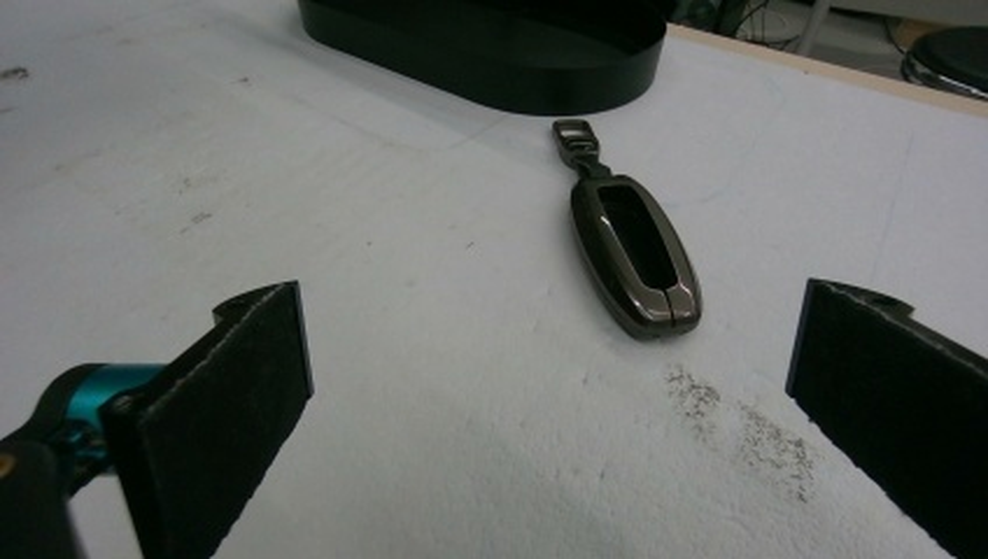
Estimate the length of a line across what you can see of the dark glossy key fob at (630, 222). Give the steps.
Physical span ≈ 3.7 cm
Edges: (580, 245), (661, 208)
Span in pixels = √((661 − 580)² + (245 − 208)²) = 89 px
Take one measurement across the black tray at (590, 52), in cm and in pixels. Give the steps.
Physical span ≈ 19.9 cm
Edges: (360, 58), (658, 58)
Span in pixels = 658 − 360 = 298 px
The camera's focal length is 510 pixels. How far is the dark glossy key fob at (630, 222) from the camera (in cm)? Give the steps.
Distance from the camera = focal length × physical span ÷ span in pixels = 510 × 3.7 ÷ 89 = 21.2 cm
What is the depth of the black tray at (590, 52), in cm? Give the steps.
Distance from the camera = focal length × physical span ÷ span in pixels = 510 × 19.9 ÷ 298 = 34.1 cm
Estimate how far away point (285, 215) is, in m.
0.234
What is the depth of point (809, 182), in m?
0.256
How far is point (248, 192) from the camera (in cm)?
24.8
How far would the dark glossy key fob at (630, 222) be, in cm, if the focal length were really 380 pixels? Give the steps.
Distance from the camera = focal length × physical span ÷ span in pixels = 380 × 3.7 ÷ 89 = 15.8 cm
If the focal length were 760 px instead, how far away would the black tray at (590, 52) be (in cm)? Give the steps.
Distance from the camera = focal length × physical span ÷ span in pixels = 760 × 19.9 ÷ 298 = 50.8 cm
